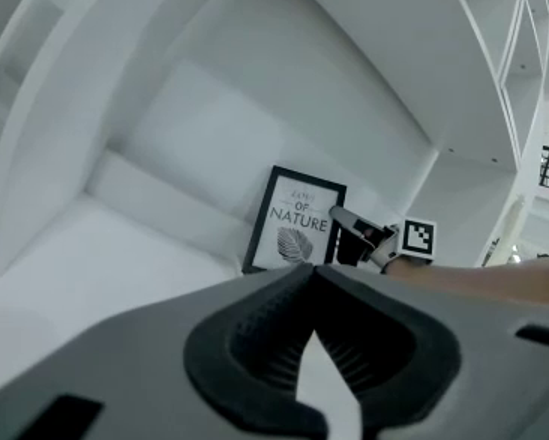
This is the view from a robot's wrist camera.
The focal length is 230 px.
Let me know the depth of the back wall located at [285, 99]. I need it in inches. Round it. It's about 15 inches away.
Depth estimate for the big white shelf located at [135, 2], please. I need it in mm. That's 95 millimetres.
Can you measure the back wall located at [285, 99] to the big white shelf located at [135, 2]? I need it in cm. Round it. approx 33 centimetres
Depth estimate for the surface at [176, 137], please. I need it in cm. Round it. Maybe 36 centimetres.
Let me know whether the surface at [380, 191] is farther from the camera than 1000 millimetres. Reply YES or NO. NO
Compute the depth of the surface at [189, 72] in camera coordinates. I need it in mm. 321 millimetres, roughly.
